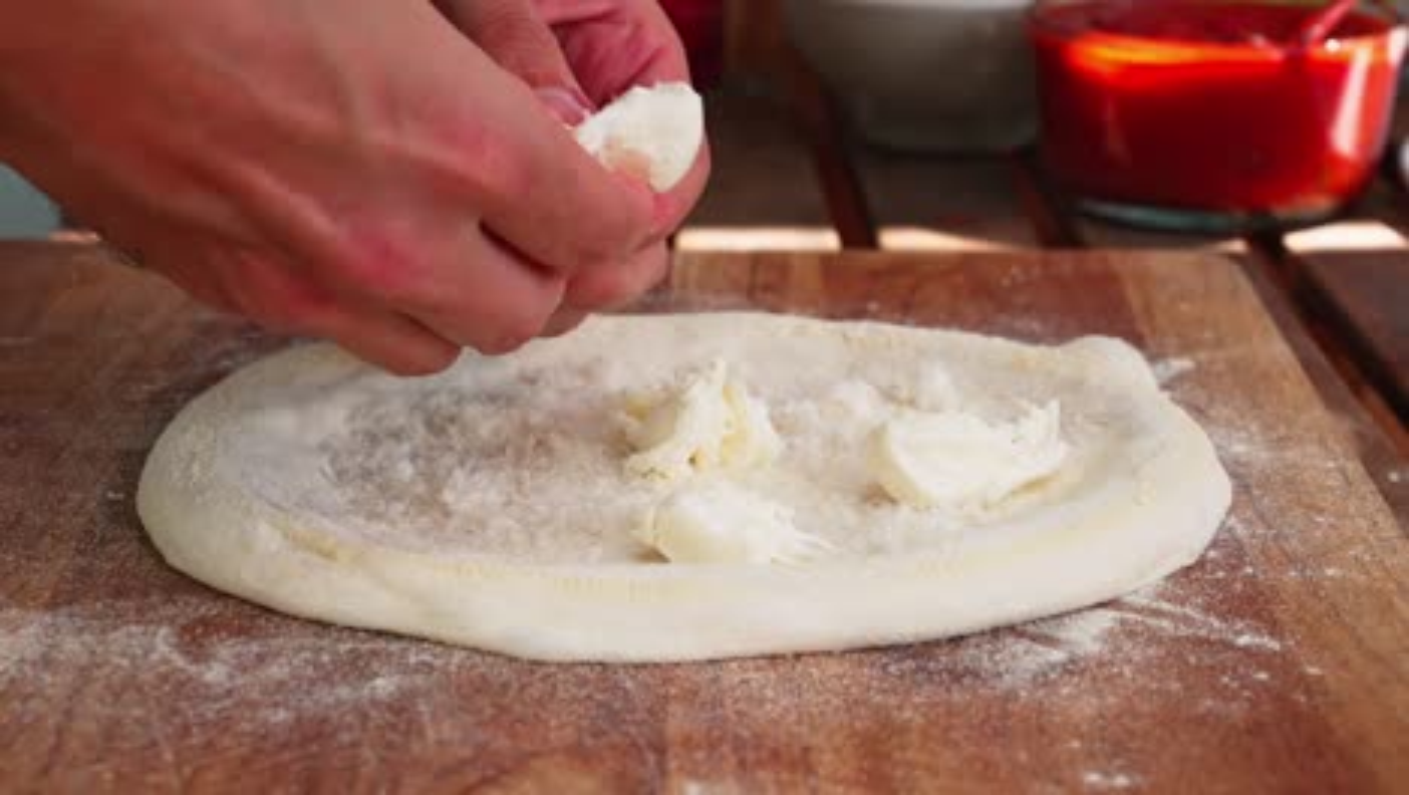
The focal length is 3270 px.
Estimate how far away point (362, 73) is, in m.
0.69
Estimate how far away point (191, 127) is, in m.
0.69
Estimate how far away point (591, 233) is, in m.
0.75
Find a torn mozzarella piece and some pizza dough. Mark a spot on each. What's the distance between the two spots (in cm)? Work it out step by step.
Torn mozzarella piece: at (964, 459), depth ≈ 80.0 cm
Pizza dough: at (699, 522), depth ≈ 76.3 cm
Offset in the image plane ≈ 6.6 cm
Depth offset = 80.0 − 76.3 = 3.7 cm
Straight-line distance = √(offset in the image plane² + depth offset²) = √(6.6² + 3.7²) = 7.6 cm
